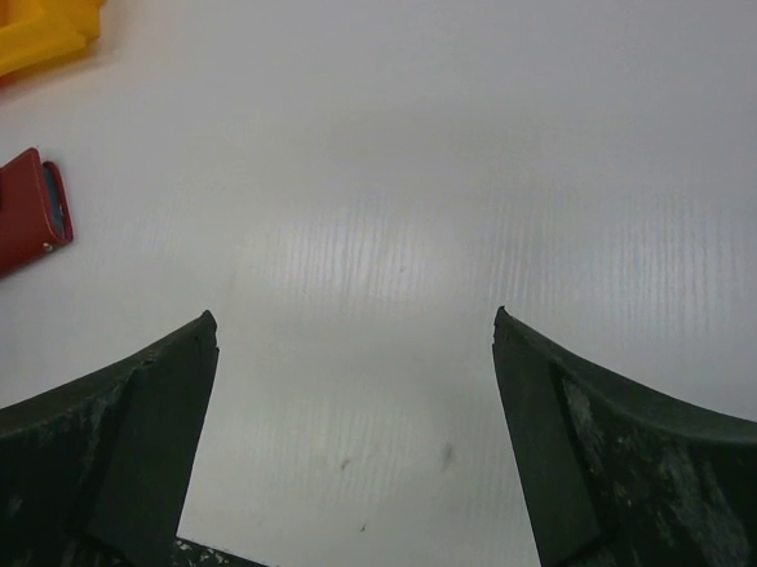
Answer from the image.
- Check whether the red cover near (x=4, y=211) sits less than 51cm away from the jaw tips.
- yes
